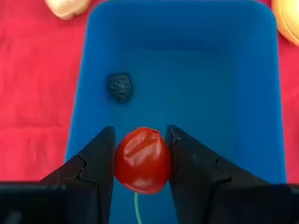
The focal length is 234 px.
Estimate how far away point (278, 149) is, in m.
0.128
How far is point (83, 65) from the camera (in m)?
0.162
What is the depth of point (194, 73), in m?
0.213
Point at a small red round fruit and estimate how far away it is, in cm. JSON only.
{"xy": [141, 161], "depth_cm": 8.8}
